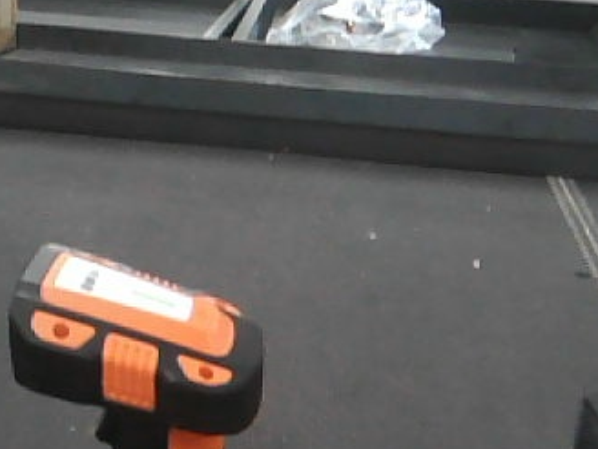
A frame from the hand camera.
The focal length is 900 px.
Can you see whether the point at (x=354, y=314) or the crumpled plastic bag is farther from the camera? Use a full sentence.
Between the point at (x=354, y=314) and the crumpled plastic bag, the one lying at greater depth is the crumpled plastic bag.

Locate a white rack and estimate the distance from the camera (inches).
The camera can't see the white rack from here.

